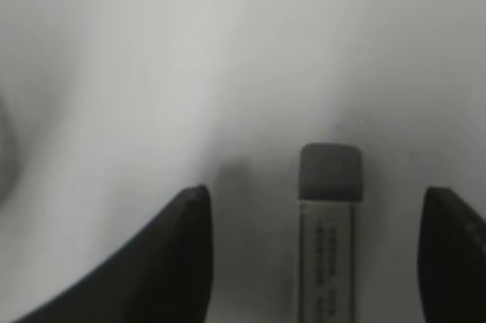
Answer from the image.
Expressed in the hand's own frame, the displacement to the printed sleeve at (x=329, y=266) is 0.00m right, 0.01m down and 0.01m forward.
